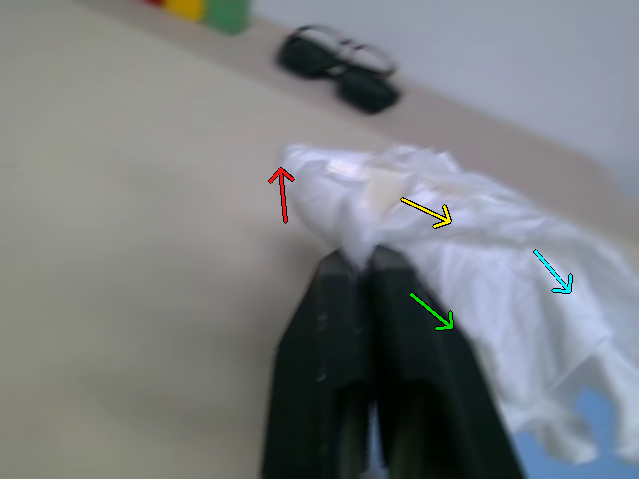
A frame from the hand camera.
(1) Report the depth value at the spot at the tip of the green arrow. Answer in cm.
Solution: 6.6 centimeters
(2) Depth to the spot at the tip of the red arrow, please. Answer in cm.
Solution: 11.5 centimeters
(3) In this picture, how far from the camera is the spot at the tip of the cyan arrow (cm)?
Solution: 9.6 centimeters
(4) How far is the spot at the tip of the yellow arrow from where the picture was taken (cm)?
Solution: 10.4 centimeters
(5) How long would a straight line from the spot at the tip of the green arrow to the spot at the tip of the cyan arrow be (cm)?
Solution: 5.0 centimeters
